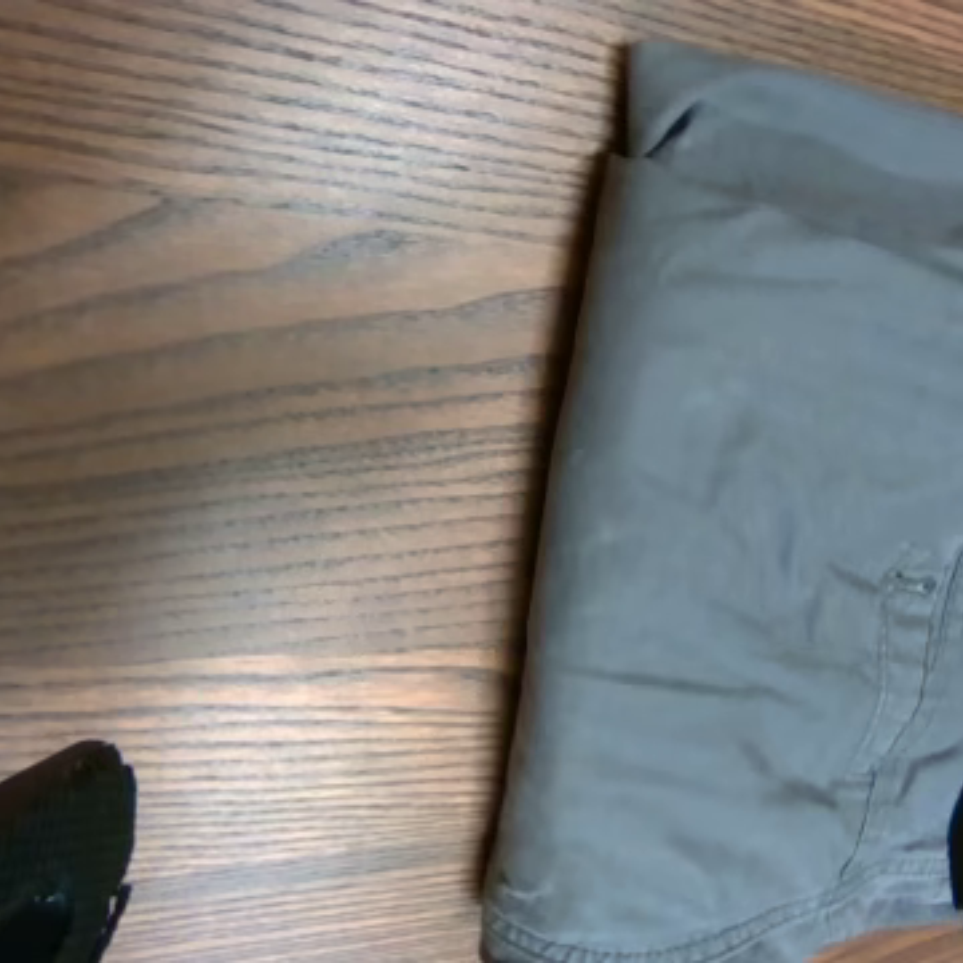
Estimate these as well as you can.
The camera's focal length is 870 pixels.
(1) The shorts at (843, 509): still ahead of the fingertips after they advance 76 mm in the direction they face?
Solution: Yes.
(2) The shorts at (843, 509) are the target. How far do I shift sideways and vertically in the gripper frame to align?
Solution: Go 95 mm to the right and 58 mm down.
